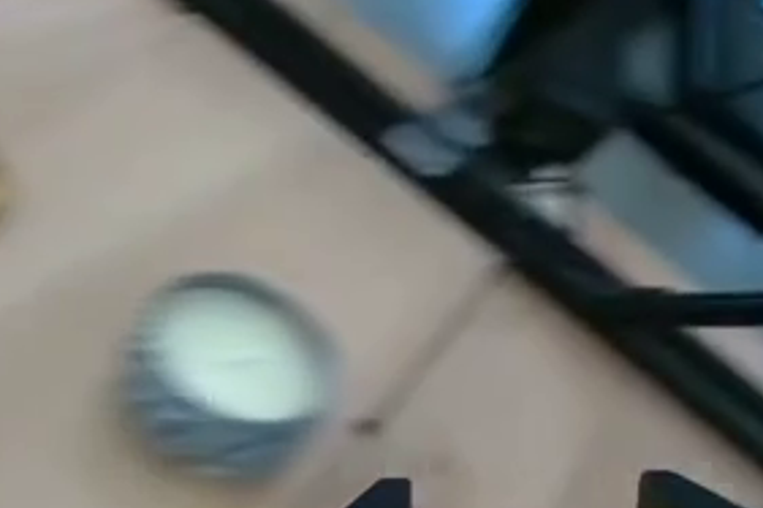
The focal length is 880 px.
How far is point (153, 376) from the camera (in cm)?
24.6
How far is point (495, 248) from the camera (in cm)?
70.3
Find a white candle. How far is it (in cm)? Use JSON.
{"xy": [240, 365], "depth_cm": 27.0}
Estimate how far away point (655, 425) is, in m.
0.664
